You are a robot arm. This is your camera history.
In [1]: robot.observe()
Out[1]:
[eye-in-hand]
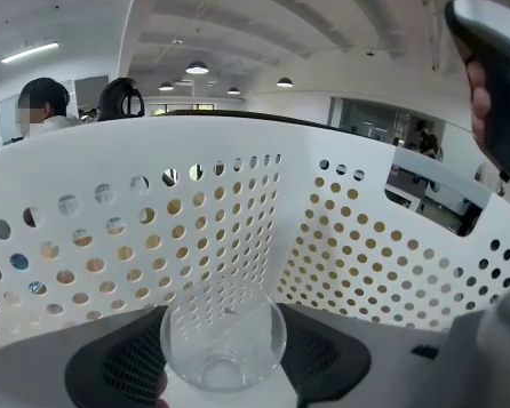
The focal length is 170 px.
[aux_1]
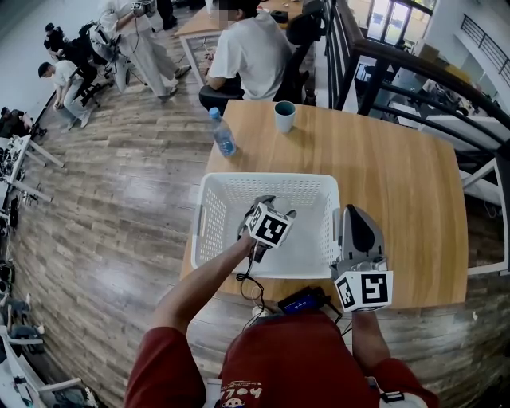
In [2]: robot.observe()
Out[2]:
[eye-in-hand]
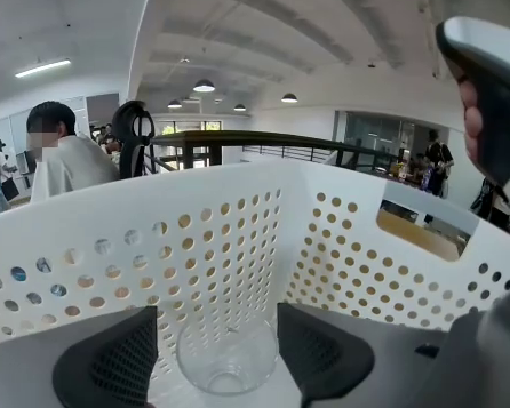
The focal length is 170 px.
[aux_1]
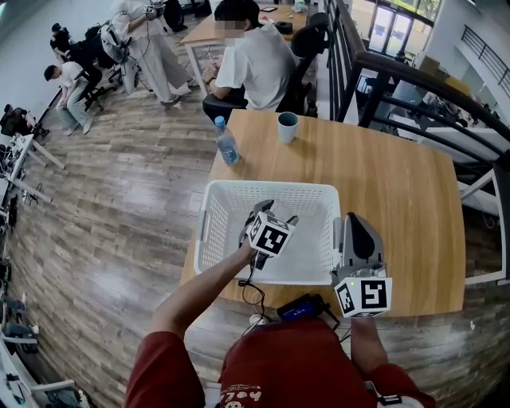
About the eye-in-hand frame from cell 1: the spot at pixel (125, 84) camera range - 0.45 m
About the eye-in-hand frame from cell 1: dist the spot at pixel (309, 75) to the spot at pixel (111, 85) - 6.77 m
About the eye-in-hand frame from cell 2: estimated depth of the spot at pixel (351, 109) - 5.00 m
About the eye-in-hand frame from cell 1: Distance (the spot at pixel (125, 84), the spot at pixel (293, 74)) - 6.94 m
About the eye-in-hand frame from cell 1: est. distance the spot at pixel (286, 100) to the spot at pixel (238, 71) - 2.38 m
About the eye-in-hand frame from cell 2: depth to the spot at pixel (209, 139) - 0.80 m
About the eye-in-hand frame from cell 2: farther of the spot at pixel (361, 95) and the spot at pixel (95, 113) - The spot at pixel (361, 95)
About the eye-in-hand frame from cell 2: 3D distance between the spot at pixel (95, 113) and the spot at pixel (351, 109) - 7.33 m
